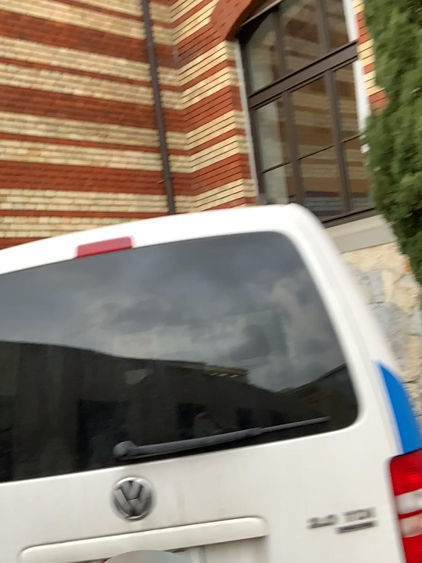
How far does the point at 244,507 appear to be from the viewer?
5.48 ft

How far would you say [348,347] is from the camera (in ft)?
5.87

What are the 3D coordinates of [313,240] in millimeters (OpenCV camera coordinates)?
(290, -114, 1911)

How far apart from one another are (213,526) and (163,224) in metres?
0.84

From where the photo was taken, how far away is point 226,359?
1768 millimetres

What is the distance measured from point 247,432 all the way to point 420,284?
8.68 ft

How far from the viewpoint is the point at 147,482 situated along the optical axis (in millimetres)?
1682

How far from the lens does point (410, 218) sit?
13.5 feet

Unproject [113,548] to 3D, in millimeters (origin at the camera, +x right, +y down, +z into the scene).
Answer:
(-251, 686, 1671)

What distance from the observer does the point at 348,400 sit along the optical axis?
1750 millimetres

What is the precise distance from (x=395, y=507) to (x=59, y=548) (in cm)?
87

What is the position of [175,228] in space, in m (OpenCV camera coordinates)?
(-0.10, -0.15, 1.92)

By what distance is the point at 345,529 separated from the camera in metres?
1.69

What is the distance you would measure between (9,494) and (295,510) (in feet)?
2.46

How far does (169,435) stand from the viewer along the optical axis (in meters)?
1.70

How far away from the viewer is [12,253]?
1955 mm
